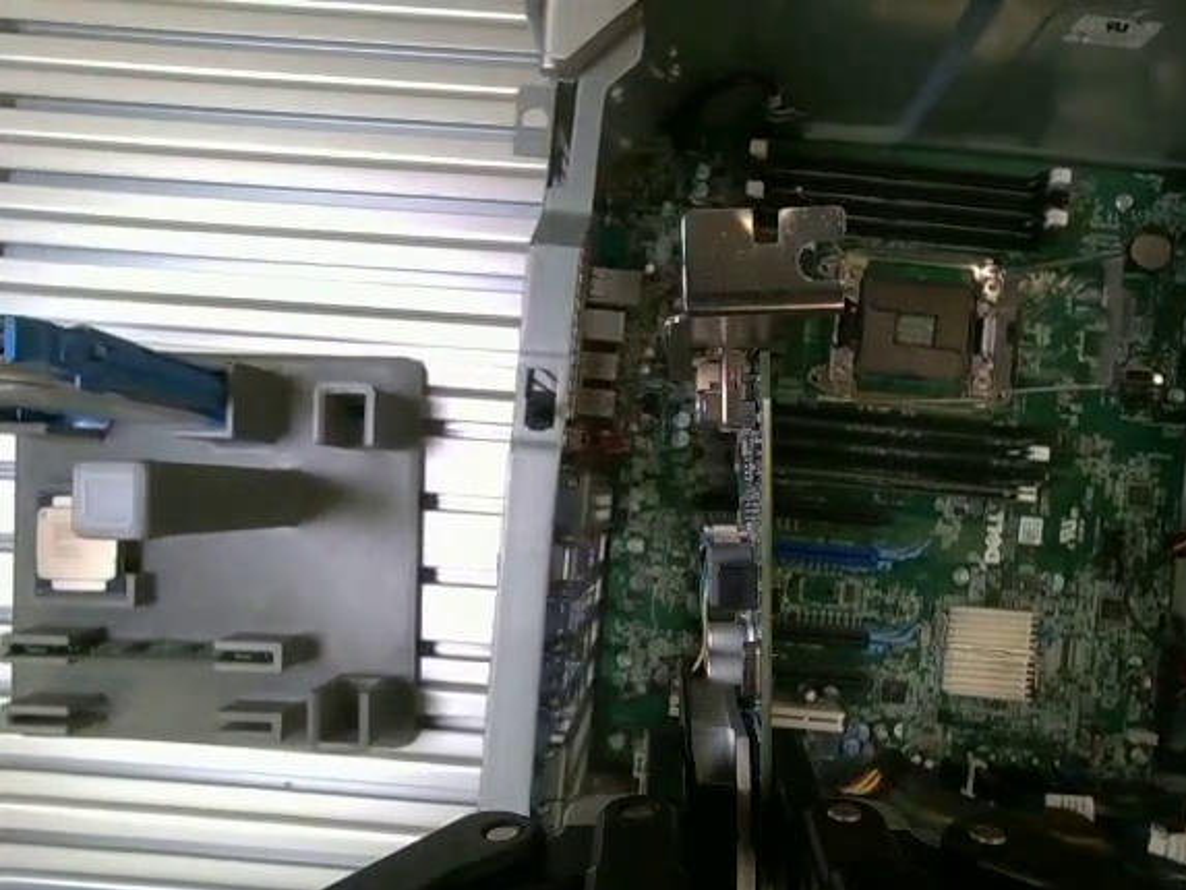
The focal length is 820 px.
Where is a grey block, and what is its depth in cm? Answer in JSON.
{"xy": [323, 588], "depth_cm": 43.3}
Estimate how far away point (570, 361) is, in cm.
26.3
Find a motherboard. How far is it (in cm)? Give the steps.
Position in the image: (973, 435)
Edge pixels: (612, 456), (1181, 467)
Size in the image = sqrt((1181 - 612)^2 + (467 - 456)^2) = 569 px
Actual size: about 28.6 cm
Depth = focal length * actual size / size in the image = 820 * 28.6 / 569 = 41.2 cm
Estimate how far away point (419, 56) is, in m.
0.434
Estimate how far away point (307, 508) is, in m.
0.433
